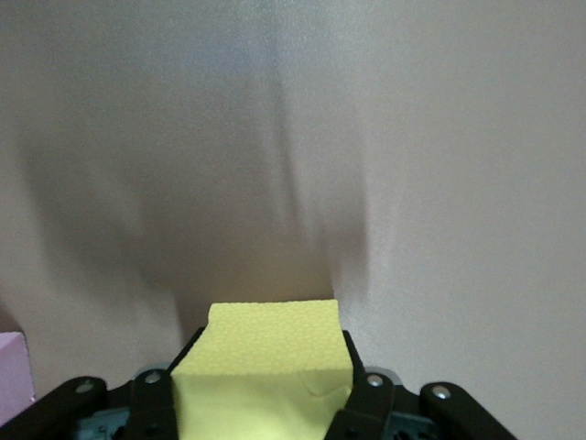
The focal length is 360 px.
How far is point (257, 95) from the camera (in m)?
0.150
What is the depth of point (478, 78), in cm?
15.6
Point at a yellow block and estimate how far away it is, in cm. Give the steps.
Position in the image: (265, 375)
Endpoints: (171, 374), (351, 368)
Size in pixels = √((351 − 171)² + (374 − 368)²) = 180 px
Actual size ≈ 6.0 cm
Distance from the camera = focal length × actual size ÷ size in pixels = 360 × 6.0 ÷ 180 = 12.0 cm
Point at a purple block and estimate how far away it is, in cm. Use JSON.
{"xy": [16, 391], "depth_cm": 15.7}
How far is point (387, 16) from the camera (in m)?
0.148
